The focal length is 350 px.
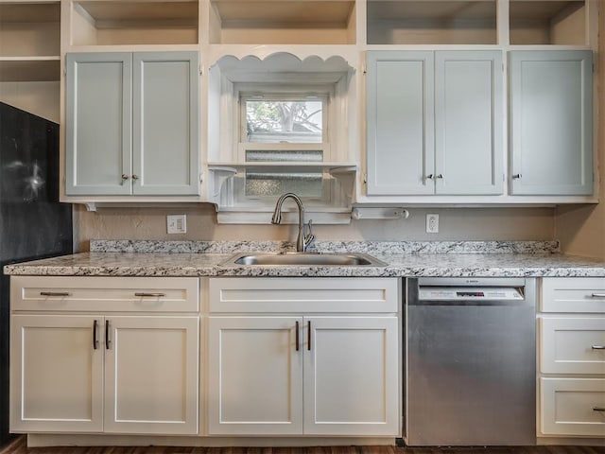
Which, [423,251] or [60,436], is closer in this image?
[60,436]

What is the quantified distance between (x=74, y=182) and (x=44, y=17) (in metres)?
1.15

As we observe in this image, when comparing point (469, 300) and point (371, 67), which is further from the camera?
point (371, 67)

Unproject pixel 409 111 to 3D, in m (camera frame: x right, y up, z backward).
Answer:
(0.57, 0.62, -1.87)

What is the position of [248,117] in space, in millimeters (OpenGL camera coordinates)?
(-348, 699, -2250)

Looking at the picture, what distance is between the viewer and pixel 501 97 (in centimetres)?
186

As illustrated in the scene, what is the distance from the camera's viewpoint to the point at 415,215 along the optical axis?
221 centimetres

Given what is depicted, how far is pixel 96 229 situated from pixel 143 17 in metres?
1.34

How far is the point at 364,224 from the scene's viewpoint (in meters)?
2.21

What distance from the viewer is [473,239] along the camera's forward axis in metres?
2.20

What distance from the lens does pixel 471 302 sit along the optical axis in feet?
5.16

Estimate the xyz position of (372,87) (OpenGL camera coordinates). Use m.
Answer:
(0.37, 0.74, -1.87)

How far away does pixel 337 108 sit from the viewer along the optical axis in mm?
2197

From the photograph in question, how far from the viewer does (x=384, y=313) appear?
1585 mm

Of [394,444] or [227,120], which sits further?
[227,120]

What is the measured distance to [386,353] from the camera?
5.18 feet

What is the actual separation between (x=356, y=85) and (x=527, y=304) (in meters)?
1.35

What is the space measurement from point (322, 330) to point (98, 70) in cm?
177

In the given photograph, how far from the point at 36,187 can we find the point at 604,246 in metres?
2.97

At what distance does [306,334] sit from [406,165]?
1.02 m

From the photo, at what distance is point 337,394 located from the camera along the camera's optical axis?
5.21 ft
